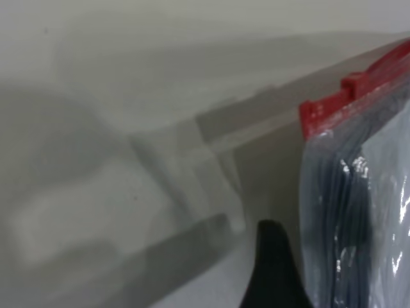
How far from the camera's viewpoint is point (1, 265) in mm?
108

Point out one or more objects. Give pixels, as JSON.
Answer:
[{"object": "zipper", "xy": [349, 97]}]

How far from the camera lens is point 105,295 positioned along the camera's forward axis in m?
0.13

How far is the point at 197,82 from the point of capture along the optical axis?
15.2 cm

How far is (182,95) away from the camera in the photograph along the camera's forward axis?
147 mm

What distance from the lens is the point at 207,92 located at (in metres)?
0.15

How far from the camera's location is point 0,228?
0.11 meters
